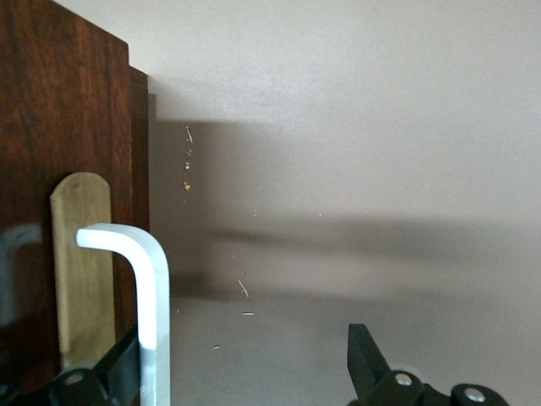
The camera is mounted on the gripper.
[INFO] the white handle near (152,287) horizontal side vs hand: Left
